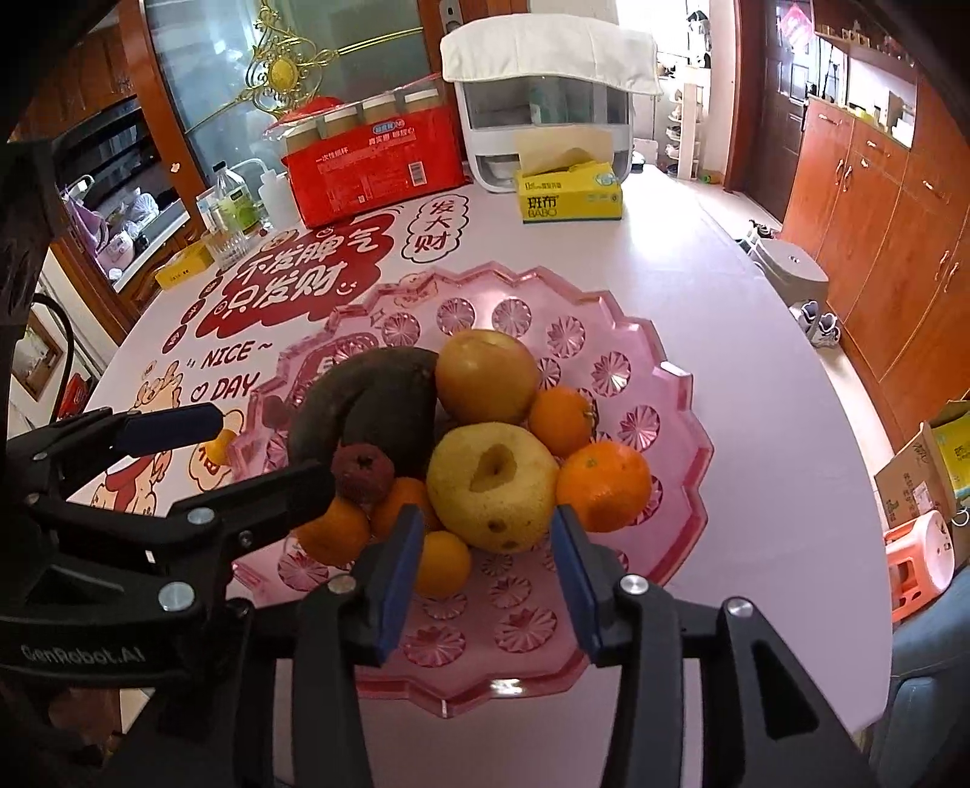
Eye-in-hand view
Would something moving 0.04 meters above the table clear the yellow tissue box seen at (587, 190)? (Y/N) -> N
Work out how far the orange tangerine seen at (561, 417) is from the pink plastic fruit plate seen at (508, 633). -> 0.115 meters
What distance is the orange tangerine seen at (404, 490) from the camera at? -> 0.191 meters
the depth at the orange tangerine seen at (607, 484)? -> 0.154 meters
